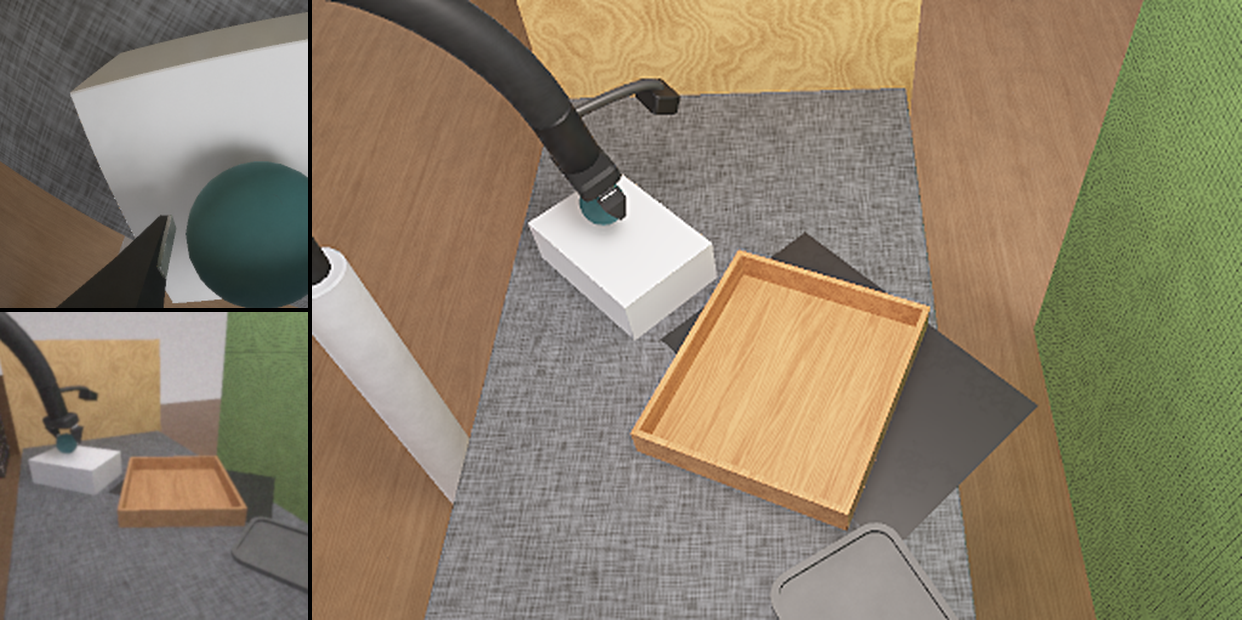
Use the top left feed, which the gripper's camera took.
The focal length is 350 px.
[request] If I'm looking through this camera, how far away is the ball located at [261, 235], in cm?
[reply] 10.1 centimeters.
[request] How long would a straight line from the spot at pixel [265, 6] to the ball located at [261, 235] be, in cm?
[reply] 12.8 centimeters.
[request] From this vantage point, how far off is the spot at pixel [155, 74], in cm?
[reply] 13.5 centimeters.
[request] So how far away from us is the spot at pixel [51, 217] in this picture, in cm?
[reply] 129.7 centimeters.
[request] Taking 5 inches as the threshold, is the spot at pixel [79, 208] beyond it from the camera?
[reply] Yes.
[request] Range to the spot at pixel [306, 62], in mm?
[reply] 118 millimeters.
